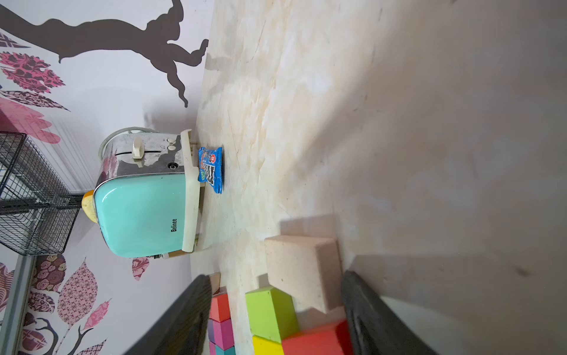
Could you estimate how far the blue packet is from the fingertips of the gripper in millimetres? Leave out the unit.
249
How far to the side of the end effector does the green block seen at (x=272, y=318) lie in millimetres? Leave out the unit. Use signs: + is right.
-3
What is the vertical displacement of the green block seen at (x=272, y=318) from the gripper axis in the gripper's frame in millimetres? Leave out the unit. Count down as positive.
+61
